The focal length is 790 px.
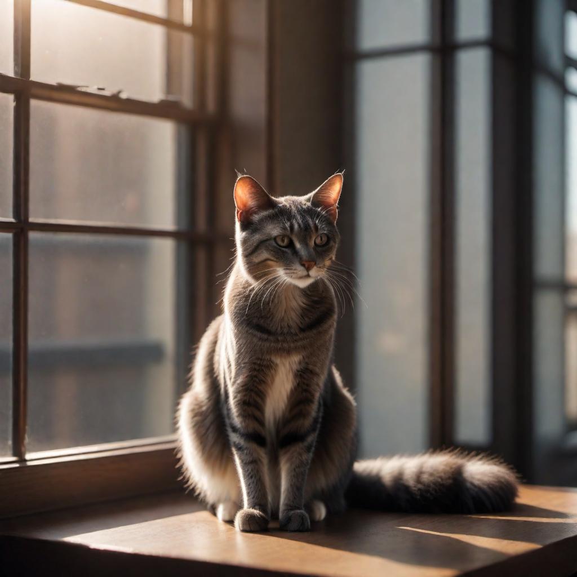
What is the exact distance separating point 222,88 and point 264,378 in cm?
115

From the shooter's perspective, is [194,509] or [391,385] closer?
[194,509]

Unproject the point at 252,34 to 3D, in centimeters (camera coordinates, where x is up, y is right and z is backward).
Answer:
(80, -11, -249)

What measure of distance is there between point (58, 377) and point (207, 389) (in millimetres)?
450

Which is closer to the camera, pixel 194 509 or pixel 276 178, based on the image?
pixel 194 509

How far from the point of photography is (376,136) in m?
2.73

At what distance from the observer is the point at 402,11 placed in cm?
268

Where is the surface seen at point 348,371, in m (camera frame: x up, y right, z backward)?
(-0.29, 0.21, -2.75)

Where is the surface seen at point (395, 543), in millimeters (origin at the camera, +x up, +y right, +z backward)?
(-536, 225, -1668)

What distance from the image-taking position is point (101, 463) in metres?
2.15

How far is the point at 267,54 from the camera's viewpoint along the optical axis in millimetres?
2475

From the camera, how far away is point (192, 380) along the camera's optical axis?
2.29 m

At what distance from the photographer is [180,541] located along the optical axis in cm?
170

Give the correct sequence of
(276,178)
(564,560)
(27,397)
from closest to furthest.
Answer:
(564,560) → (27,397) → (276,178)

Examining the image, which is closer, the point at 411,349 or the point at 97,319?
the point at 97,319

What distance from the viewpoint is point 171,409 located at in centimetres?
247

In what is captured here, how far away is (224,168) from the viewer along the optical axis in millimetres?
2529

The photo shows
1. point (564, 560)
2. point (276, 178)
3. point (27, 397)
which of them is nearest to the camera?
point (564, 560)

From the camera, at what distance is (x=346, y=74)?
277cm

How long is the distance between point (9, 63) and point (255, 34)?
79 cm

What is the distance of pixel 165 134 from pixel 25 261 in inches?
25.5

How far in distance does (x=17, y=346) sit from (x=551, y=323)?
1.88m

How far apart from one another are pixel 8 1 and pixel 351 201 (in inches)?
50.0
